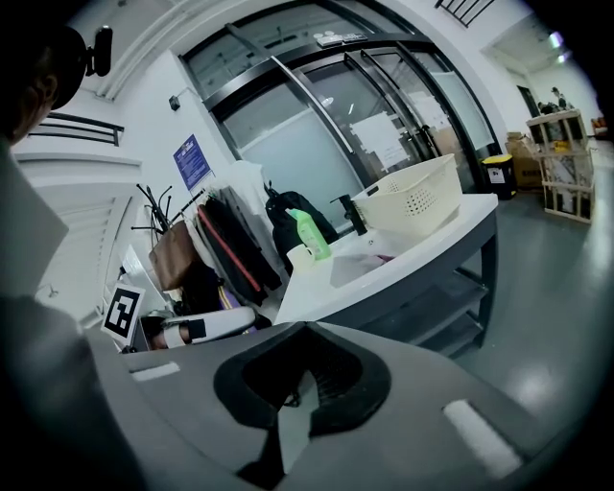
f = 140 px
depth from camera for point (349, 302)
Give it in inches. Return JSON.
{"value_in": 12}
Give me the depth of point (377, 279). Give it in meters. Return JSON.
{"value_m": 0.28}
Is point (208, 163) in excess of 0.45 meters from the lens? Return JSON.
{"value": true}
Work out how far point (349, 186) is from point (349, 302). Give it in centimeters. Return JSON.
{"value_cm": 131}
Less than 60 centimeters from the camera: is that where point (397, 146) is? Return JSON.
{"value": false}
